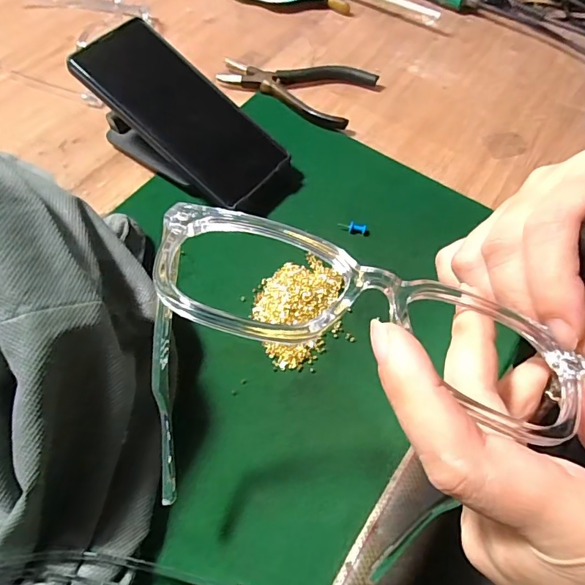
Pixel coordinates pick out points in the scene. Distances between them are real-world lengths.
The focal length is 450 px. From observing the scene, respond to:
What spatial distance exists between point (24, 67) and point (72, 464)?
39.8cm

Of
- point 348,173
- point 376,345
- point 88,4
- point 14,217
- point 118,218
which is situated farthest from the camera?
point 88,4

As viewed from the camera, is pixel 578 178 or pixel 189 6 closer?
pixel 578 178

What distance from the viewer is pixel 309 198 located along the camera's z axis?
37.3 centimetres

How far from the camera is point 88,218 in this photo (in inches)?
11.26

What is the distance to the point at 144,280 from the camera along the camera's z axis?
0.927 feet

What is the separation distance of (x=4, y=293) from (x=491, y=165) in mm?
373

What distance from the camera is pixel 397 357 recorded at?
11.5 cm

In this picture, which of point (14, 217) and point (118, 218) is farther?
point (118, 218)

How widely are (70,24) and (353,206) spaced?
14.49 inches

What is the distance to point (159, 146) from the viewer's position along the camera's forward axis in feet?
1.118

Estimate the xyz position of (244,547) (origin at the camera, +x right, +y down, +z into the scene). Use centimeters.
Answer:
(-2.6, 14.2, 24.6)

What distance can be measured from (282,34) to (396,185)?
233 mm

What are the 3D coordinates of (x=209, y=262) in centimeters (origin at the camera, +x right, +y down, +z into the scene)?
(-6.2, -2.2, 33.9)

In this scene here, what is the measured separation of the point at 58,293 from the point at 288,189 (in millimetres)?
213

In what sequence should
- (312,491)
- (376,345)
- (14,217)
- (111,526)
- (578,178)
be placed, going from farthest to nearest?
(312,491) > (111,526) > (14,217) > (578,178) > (376,345)

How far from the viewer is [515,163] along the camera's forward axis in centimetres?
39.2

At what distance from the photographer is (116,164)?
388 millimetres

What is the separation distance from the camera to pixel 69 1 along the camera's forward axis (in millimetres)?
488

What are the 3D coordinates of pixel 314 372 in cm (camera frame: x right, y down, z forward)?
(1.5, 5.3, 29.6)

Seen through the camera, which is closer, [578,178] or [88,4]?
[578,178]

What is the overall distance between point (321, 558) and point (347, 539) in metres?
0.018

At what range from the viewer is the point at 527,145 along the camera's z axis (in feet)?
1.323
